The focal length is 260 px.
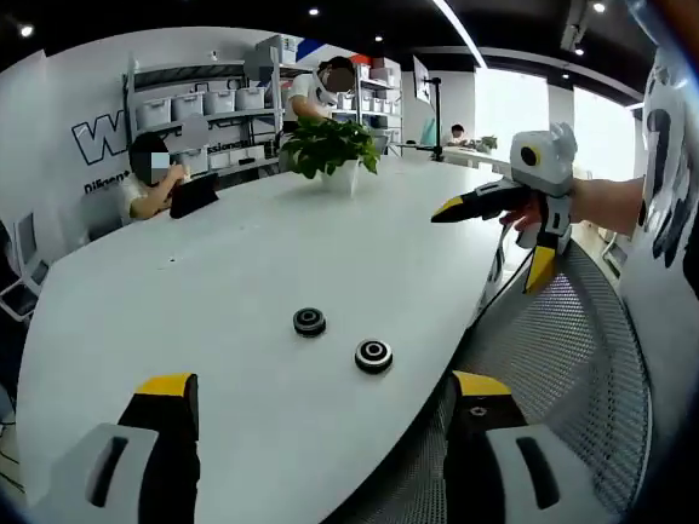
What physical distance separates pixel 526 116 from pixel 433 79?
3.711m

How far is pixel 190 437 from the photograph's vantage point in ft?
0.201

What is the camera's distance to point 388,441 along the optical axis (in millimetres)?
205

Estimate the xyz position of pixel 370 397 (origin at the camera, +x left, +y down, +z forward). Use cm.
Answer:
(-2.4, 14.8, 25.2)

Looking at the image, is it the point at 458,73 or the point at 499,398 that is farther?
the point at 458,73

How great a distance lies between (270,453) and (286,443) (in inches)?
0.76

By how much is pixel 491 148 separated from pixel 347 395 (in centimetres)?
421.2

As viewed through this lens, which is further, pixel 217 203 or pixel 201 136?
pixel 201 136

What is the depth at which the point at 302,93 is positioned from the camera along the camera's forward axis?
1.358 metres

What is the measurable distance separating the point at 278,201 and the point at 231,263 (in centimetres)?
43.4

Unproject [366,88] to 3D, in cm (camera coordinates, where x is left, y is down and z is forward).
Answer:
(-34.4, -299.3, 371.1)

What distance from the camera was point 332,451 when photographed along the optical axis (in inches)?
7.70

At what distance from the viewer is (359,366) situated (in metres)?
0.284

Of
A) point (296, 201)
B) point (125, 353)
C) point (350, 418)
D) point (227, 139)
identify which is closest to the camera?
point (350, 418)

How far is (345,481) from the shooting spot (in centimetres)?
16.9

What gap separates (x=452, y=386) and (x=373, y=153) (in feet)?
2.997

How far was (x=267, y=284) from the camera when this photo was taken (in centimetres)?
43.4

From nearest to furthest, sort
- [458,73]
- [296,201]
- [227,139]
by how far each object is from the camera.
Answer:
[296,201] → [227,139] → [458,73]

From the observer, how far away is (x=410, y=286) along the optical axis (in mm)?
430

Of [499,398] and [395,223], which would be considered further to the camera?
[395,223]

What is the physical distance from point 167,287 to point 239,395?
31.3cm

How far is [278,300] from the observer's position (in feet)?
1.306

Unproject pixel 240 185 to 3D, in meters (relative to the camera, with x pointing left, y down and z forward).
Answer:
(0.542, -0.385, 1.163)
